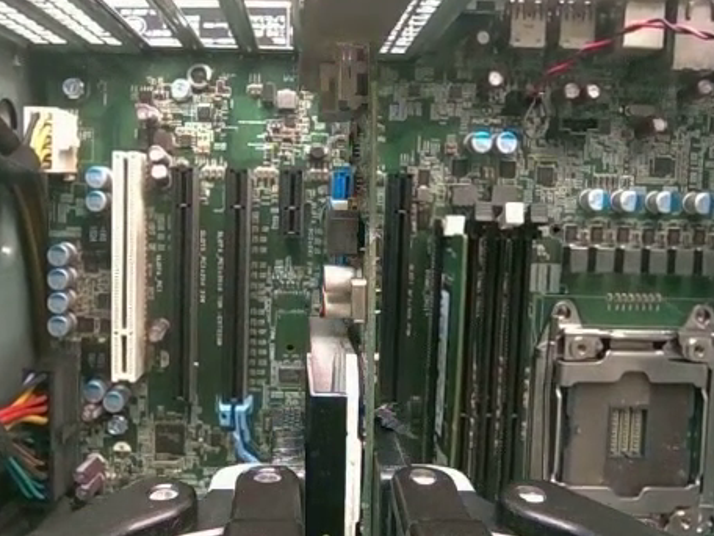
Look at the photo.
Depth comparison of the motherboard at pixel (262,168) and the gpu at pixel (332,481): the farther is the motherboard.
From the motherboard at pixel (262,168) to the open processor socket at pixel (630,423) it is 178 mm.
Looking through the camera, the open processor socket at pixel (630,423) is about 257 mm away.
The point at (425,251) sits 244 mm from the camera.
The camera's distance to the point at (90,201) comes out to 223 mm.
